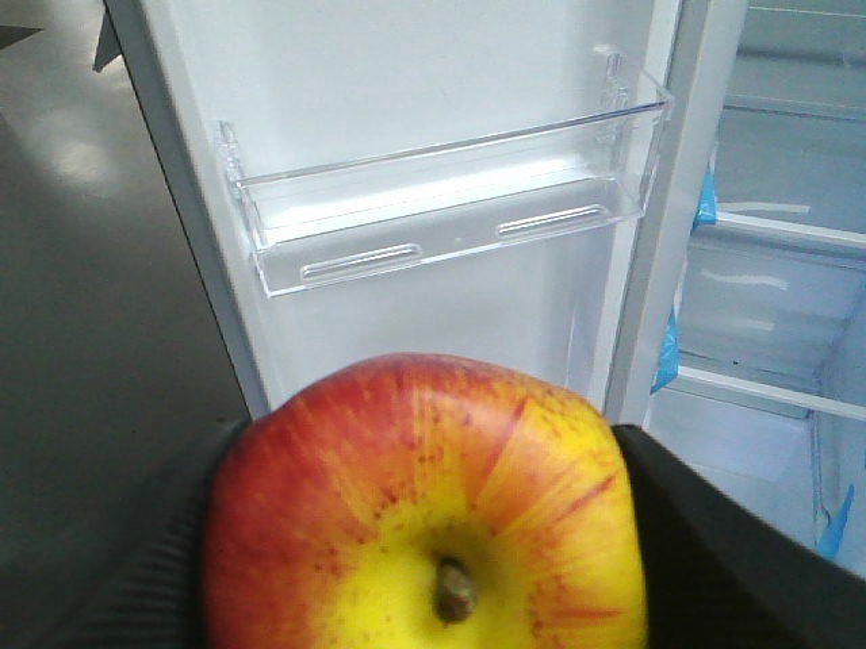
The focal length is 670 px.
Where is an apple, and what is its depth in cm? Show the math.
Location: (428, 500)
Edges: (210, 501), (631, 501)
Size in pixels = 631 - 210 = 421 px
True size: about 5.8 cm
Depth = focal length * true size / size in pixels = 670 * 5.8 / 421 = 9.2 cm
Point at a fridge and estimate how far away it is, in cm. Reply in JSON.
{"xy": [443, 176], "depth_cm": 48.3}
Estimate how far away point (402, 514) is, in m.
0.088
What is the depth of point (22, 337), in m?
2.069
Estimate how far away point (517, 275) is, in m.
0.581
